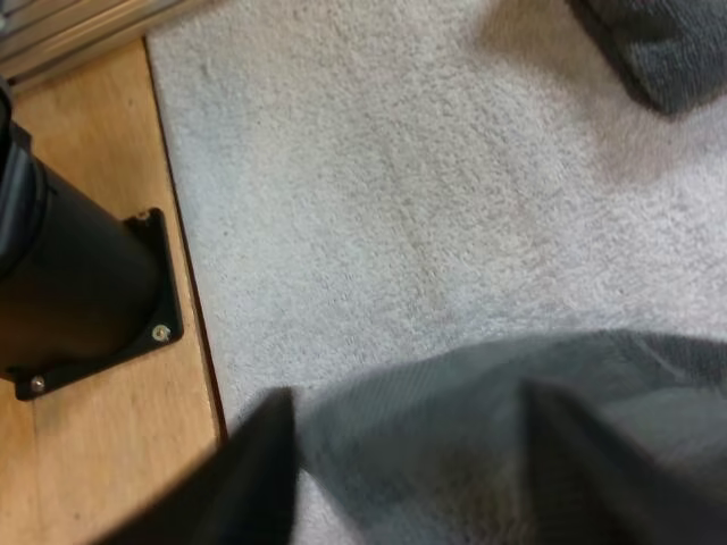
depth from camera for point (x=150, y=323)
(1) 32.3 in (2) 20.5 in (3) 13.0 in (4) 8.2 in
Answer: 3
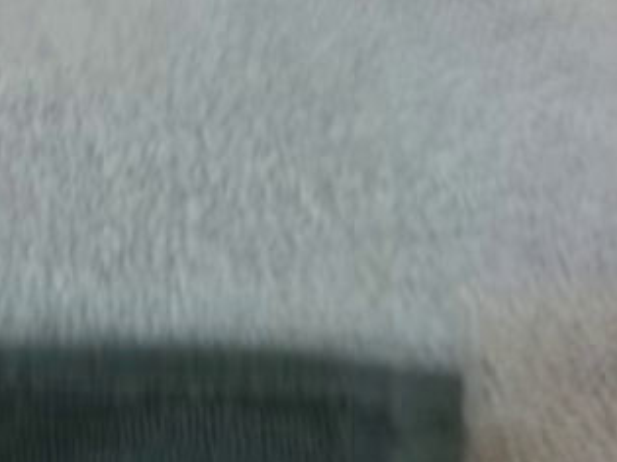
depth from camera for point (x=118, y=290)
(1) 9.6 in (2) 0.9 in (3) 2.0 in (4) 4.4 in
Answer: 1
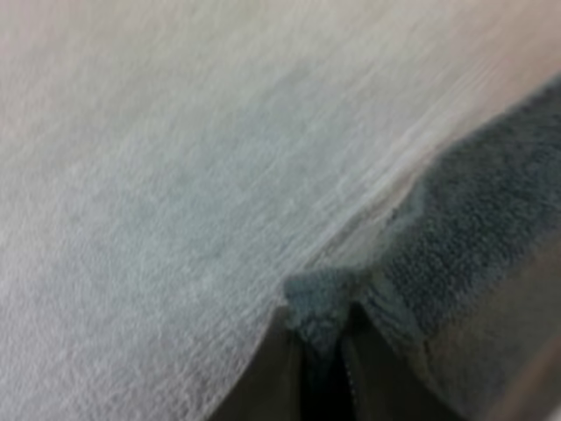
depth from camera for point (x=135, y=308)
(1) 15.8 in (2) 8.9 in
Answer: 1
